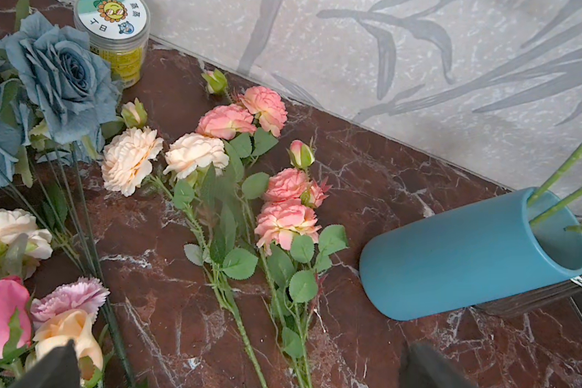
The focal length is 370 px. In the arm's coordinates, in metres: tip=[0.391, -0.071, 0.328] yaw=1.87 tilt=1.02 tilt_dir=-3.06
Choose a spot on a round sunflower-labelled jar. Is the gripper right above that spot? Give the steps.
Round sunflower-labelled jar: at (111, 26)
Going straight down, the gripper lands at: (134, 375)
Offset right in the image: about -0.072 m
Offset up in the image: about 0.319 m
Image right, in the arm's axes = (cos(yaw), sin(yaw)) = (cos(1.87), sin(1.87)) = (-0.295, 0.956)
Image up, in the arm's axes = (-sin(yaw), cos(yaw)) = (-0.956, -0.295)
Move = offset right * image right + offset up * image up = -0.072 * (-0.295, 0.956) + 0.319 * (-0.956, -0.295) = (-0.284, -0.163) m
New position = tip + move = (0.391, -0.071) + (-0.284, -0.163) = (0.107, -0.234) m
Length of the move = sqrt((-0.284)^2 + (-0.163)^2) = 0.327 m
Lined up (within 0.02 m)? 0.327 >= 0.02, so no
